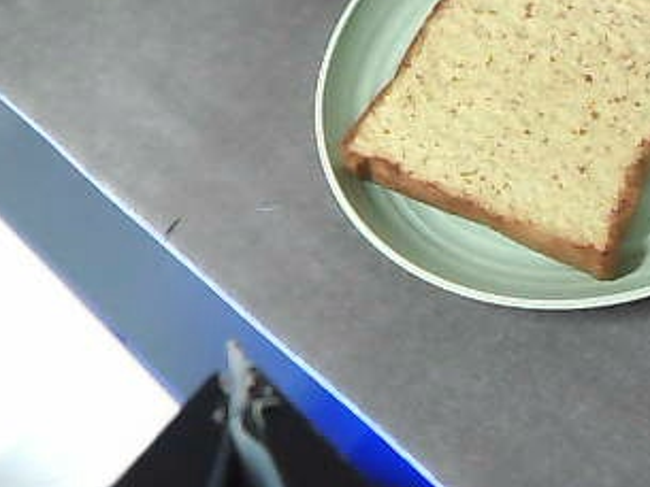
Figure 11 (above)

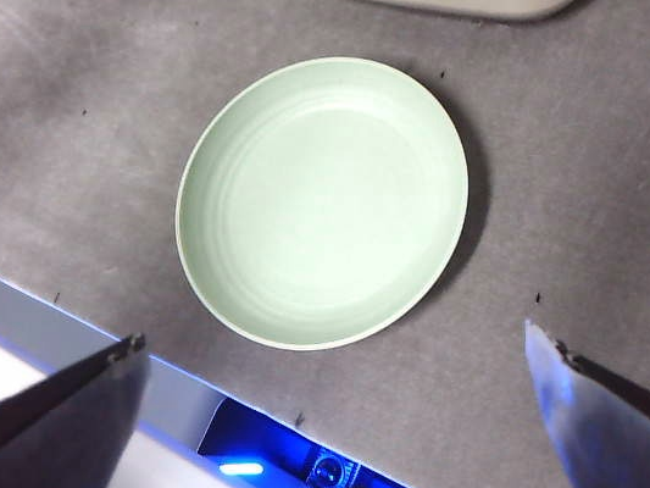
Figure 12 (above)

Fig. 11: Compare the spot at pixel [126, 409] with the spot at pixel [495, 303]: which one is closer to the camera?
The nearer one is the spot at pixel [495, 303].
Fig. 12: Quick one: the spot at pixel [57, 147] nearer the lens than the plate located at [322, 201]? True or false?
false
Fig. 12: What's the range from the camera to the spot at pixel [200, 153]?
Approximately 38.9 centimetres.
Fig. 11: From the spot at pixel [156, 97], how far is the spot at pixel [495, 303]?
Just about 20.9 centimetres.
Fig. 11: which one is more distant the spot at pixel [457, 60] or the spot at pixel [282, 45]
That would be the spot at pixel [282, 45].
